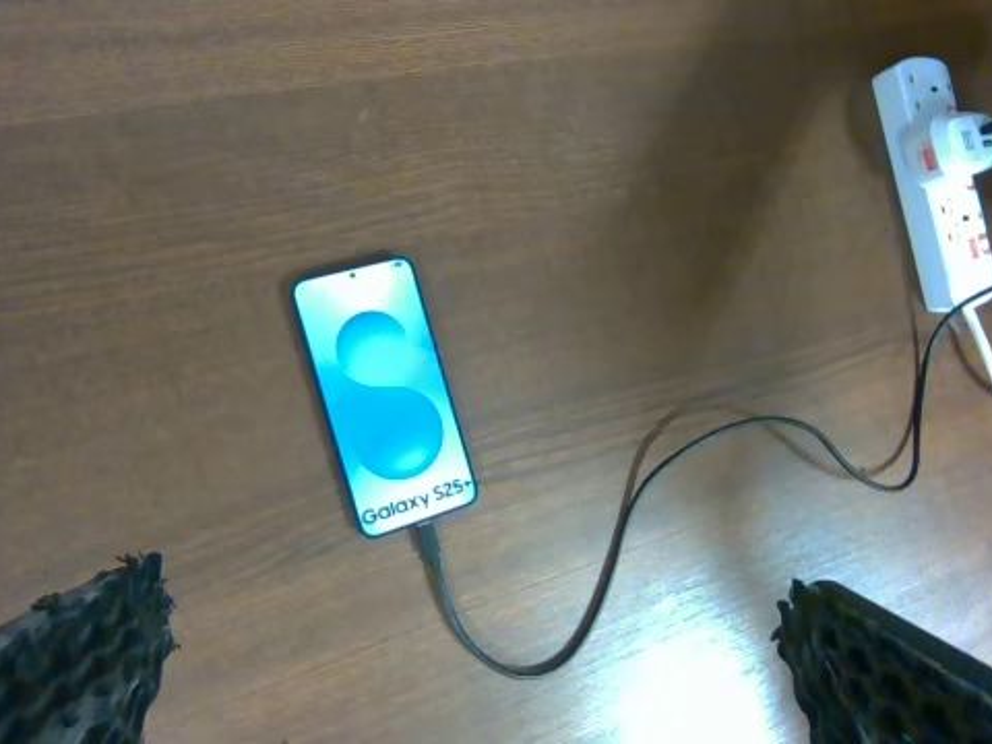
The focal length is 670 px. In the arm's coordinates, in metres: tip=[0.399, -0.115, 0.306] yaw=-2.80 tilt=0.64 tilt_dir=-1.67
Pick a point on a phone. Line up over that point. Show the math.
Phone: pixel (397, 441)
Spot straight below the gripper: (322, 489)
Gap right in the picture ≈ 0.043 m
Gap up in the picture ≈ 0.028 m
Picture right, in the arm's axes = (cos(yaw), sin(yaw)) = (cos(-2.80), sin(-2.80)) = (-0.942, -0.335)
Picture up, in the arm's axes = (-sin(yaw), cos(yaw)) = (0.335, -0.942)
Move = gap right × picture right + gap up × picture up = 0.043 × (-0.942, -0.335) + 0.028 × (0.335, -0.942) = (-0.031, -0.041) m
New position = tip + move = (0.399, -0.115) + (-0.031, -0.041) = (0.368, -0.156) m
Length of the move = √((-0.031)² + (-0.041)²) = 0.051 m
Lined up before moving (within 0.02 m)? 0.051 ≥ 0.02, so no
